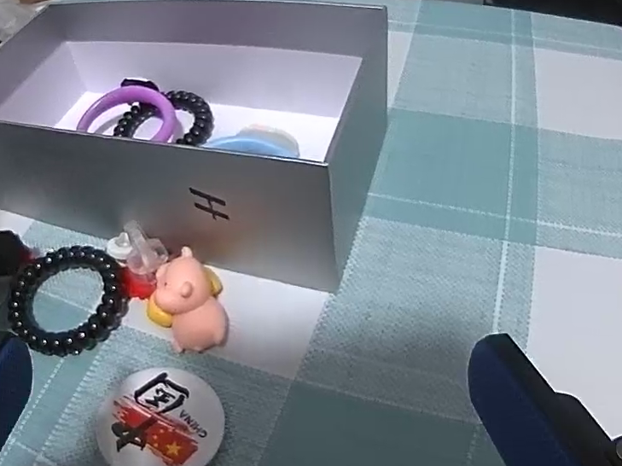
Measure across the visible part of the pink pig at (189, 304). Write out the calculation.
True size ≈ 3.3 cm
Endpoints: (159, 268), (221, 343)
Size in pixels = √((221 − 159)² + (343 − 268)²) = 97 px
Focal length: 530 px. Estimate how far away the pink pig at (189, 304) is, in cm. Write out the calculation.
Distance = focal length × true size / size in pixels = 530 × 3.3 / 97 = 18.0 cm
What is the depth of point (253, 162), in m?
0.150
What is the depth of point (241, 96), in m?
0.260
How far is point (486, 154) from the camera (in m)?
0.218
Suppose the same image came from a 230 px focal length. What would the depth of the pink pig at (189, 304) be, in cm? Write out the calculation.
Distance = focal length × true size / size in pixels = 230 × 3.3 / 97 = 7.8 cm
